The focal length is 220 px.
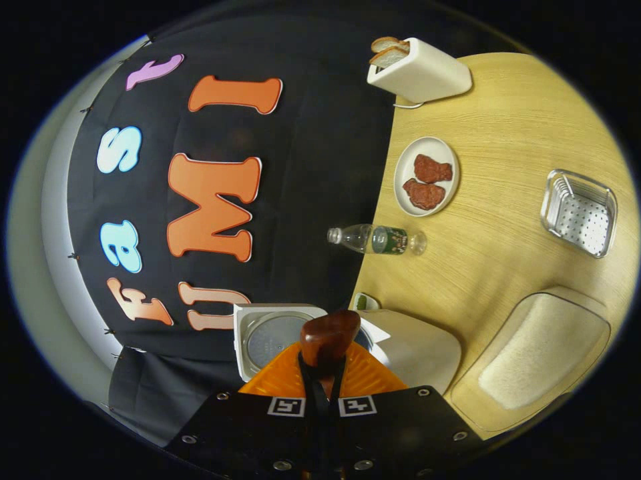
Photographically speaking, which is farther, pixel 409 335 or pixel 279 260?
pixel 279 260

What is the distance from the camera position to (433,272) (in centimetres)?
39.6

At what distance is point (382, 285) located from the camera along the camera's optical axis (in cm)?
59.4

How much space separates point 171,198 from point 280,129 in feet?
1.42

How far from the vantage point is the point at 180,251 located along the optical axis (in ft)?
2.07

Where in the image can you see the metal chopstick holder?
(579, 212)

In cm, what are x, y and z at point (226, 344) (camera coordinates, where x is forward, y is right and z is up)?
(89.0, -48.0, -59.8)

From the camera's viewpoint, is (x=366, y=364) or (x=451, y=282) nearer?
(x=366, y=364)

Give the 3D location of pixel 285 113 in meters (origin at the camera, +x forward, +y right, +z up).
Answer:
(0.556, -0.110, 0.453)

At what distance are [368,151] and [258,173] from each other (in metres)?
0.37

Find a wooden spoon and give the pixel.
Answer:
(328, 337)

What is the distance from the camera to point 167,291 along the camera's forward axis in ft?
2.27

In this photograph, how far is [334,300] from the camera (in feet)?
2.78

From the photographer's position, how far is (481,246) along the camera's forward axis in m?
0.28

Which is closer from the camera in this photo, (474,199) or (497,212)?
(497,212)

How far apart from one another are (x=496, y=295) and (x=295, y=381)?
12.76 inches

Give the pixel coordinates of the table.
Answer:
(511, 127)

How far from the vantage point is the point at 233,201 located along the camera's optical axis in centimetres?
62.6

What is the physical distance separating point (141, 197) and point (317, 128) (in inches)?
25.79

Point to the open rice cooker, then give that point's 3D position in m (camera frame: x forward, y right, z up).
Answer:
(404,347), at (0.235, 0.112, -0.160)

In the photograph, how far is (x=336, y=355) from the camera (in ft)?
0.33
